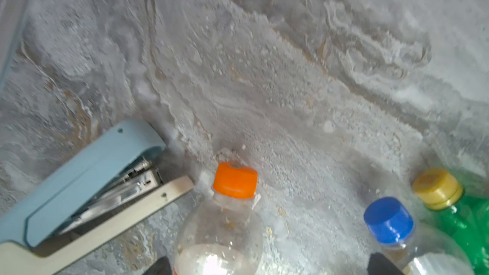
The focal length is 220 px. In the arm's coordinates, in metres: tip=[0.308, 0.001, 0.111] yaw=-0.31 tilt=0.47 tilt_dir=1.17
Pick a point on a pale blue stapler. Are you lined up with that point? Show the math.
Pale blue stapler: at (29, 245)
Going straight down, the gripper lands at: (262, 204)
Error right in the picture: about -0.161 m
Error up in the picture: about -0.015 m
Picture right, in the arm's axes = (cos(yaw), sin(yaw)) = (cos(-0.31), sin(-0.31)) = (0.952, -0.305)
Picture up, in the arm's axes = (-sin(yaw), cos(yaw)) = (0.305, 0.952)
Move = error right * picture right + error up * picture up = -0.161 * (0.952, -0.305) + (-0.015) * (0.305, 0.952) = (-0.158, 0.035) m
Goal = tip + move = (0.308, 0.001) + (-0.158, 0.035) = (0.150, 0.036) m
Distance to move = sqrt((-0.158)^2 + 0.035^2) = 0.162 m
Lined up (within 0.02 m)? 0.162 >= 0.02, so no
